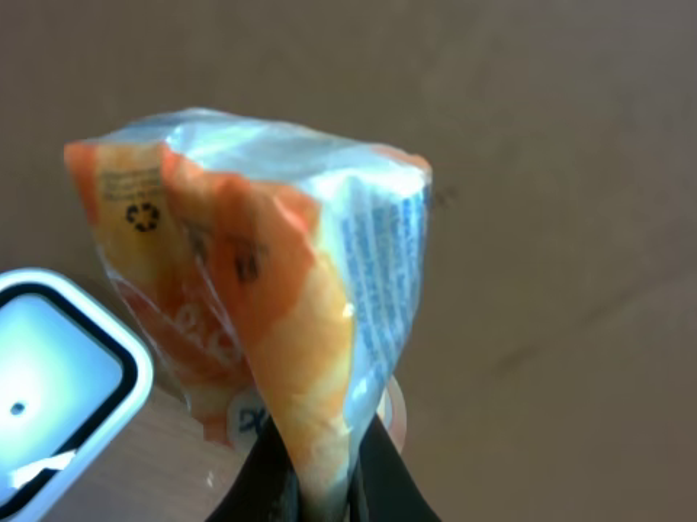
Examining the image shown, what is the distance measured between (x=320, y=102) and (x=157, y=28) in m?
0.076

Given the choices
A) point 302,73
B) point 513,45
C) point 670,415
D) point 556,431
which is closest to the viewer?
point 513,45

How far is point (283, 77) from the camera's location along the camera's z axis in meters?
0.201

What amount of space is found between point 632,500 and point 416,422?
16.5 centimetres

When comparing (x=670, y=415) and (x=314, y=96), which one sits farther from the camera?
(x=670, y=415)

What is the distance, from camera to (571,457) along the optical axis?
31.8 centimetres

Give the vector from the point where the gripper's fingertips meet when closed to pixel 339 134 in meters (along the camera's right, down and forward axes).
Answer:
(-0.002, -0.091, 0.116)

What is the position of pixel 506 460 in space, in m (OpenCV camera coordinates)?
(0.110, 0.140, 0.332)

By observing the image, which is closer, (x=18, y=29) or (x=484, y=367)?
(x=18, y=29)

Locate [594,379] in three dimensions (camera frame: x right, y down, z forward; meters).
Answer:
(0.141, 0.068, 0.273)

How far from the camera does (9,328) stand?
204mm

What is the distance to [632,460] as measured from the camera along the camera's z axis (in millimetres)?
309

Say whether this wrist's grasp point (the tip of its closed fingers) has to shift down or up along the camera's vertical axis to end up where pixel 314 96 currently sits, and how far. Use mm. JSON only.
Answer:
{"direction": "up", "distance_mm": 106}

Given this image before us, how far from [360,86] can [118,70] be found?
0.112 meters

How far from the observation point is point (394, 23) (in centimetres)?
18.0

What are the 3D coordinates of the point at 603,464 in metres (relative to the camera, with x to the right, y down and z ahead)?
(0.170, 0.136, 0.316)

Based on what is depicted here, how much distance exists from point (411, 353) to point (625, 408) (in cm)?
13.0

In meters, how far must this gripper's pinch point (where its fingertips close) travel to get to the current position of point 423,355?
0.197

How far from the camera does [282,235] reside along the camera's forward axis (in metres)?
0.056

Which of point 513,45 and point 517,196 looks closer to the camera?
point 513,45

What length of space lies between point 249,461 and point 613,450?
1.029 ft

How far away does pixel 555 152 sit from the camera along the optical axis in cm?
19.9

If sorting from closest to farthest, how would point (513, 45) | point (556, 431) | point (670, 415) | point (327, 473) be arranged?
1. point (327, 473)
2. point (513, 45)
3. point (670, 415)
4. point (556, 431)

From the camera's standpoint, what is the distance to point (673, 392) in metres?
0.268

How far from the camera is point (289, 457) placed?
7.1cm

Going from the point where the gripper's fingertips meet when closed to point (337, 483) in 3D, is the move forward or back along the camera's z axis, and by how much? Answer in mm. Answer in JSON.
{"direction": "back", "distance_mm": 25}

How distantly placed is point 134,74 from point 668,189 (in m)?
0.240
